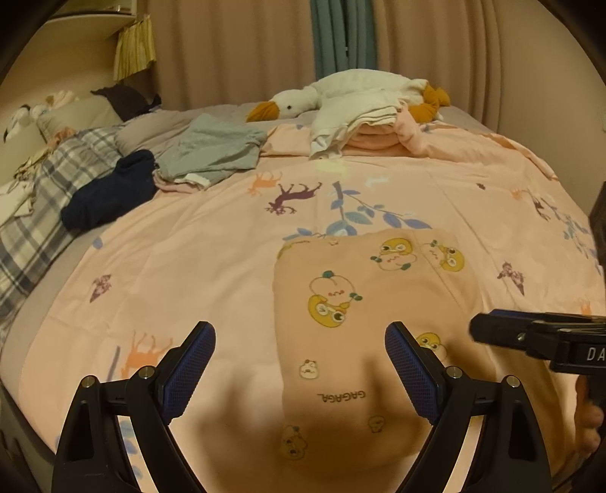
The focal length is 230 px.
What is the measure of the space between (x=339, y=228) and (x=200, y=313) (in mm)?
205

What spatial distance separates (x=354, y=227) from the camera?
1.014 ft

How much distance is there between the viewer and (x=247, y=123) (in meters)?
0.619

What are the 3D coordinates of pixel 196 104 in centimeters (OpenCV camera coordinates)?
(-65.8, -95.6, 109.3)

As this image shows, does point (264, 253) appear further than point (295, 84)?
No

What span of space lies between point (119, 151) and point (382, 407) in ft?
3.169

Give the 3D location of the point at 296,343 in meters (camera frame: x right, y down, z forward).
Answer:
(-0.004, 0.060, 0.161)

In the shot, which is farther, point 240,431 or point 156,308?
point 156,308

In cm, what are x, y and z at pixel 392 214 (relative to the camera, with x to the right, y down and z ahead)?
(13.6, -6.9, 33.1)

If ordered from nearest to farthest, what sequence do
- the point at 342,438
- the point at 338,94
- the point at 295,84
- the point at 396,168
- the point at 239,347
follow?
the point at 342,438 < the point at 239,347 < the point at 396,168 < the point at 338,94 < the point at 295,84

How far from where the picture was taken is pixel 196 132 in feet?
1.707

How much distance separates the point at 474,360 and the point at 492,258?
7.41 inches

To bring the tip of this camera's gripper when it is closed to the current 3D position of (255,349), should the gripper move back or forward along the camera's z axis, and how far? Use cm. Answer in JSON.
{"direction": "forward", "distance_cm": 5.6}

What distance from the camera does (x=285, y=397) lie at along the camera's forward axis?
0.138 meters

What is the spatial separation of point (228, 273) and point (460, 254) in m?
0.249

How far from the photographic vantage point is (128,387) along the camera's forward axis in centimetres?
5.5

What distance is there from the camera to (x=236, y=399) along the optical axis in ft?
0.498

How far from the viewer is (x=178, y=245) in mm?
308

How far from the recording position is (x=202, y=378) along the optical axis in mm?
166

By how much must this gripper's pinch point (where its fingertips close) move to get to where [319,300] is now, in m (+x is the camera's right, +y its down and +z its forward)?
(0.014, -0.003, 0.049)

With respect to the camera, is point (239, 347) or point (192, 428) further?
point (239, 347)

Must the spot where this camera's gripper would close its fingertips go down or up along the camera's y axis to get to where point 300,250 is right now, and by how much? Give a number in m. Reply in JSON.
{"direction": "up", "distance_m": 0.044}

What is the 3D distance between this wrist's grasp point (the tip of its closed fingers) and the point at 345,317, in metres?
0.054

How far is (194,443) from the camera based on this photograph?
12.2 cm

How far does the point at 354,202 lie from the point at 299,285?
222mm

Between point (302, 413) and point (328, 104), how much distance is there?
697mm

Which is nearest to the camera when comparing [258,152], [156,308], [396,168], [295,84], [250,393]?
[250,393]
